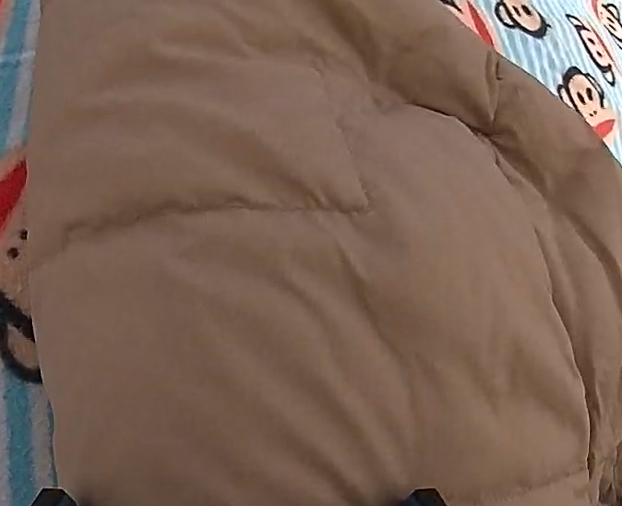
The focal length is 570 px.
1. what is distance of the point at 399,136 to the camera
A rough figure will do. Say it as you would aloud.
fifteen centimetres
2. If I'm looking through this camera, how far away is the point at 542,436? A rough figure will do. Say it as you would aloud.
fourteen centimetres
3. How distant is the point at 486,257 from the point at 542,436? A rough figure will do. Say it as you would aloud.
five centimetres
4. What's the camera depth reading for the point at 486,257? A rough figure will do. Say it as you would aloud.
fourteen centimetres
